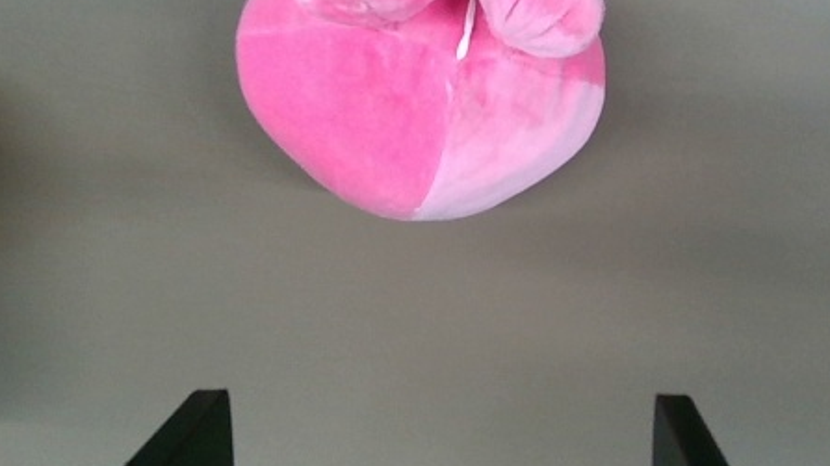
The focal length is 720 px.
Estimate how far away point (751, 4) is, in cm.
43.5
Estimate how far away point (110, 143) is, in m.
0.437
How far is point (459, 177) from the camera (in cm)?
31.6
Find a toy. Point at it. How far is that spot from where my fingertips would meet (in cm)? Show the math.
Where the fingertips would meet: pixel (451, 413), depth ≈ 16.4 cm
Toy: pixel (422, 60), depth ≈ 28.8 cm
Ahead = object depth - fingertip depth = 28.8 - 16.4 = 12.4 cm
Right of the fingertips ≈ -2.0 cm
Down from the fingertips ≈ -9.6 cm
Straight-line distance = sqrt(ahead^2 + right^2 + down^2) = sqrt(12.4^2 + (-2.0)^2 + (-9.6)^2) = 15.8 cm
